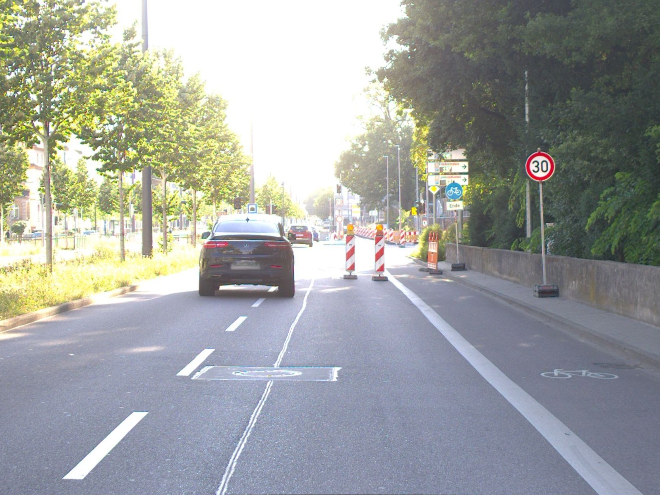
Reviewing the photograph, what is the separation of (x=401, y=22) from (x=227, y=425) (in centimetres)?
3541

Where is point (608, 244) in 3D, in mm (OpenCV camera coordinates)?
(5547, -64, 28124)

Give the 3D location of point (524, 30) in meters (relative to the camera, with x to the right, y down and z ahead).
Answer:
(4.63, -5.13, 33.64)

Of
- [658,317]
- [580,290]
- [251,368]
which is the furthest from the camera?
[580,290]

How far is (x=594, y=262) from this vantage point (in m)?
25.7

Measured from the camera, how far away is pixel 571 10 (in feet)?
105

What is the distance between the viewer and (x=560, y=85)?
34.0 m

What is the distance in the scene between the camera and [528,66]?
3389cm

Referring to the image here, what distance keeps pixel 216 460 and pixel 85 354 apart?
24.3 feet

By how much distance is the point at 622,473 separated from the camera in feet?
29.4

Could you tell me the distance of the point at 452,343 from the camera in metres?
18.8

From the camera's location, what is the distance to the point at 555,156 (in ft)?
94.0

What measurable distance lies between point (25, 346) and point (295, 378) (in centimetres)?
452

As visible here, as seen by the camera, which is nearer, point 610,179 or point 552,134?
point 610,179

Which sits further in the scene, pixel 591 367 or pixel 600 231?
pixel 600 231

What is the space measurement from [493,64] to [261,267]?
14501 mm

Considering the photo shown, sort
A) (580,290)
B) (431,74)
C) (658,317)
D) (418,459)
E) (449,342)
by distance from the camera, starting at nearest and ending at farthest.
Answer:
(418,459) < (449,342) < (658,317) < (580,290) < (431,74)

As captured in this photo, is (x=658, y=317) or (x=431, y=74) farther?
(x=431, y=74)

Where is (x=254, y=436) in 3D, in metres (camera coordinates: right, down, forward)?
(-0.55, 1.35, 10.21)

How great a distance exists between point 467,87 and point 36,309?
2184 centimetres

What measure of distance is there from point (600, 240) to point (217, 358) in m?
14.8

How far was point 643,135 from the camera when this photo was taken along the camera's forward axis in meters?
24.6

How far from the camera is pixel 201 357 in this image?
1625cm
